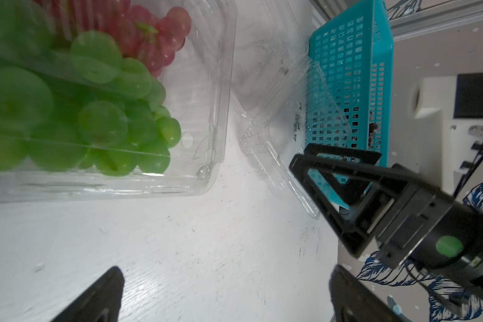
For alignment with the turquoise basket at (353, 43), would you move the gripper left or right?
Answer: The turquoise basket at (353, 43)? right.
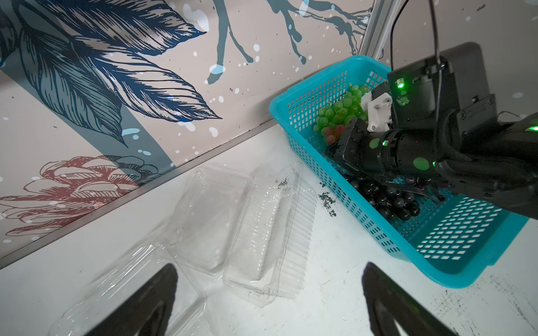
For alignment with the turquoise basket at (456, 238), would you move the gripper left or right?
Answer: The turquoise basket at (456, 238)? right.
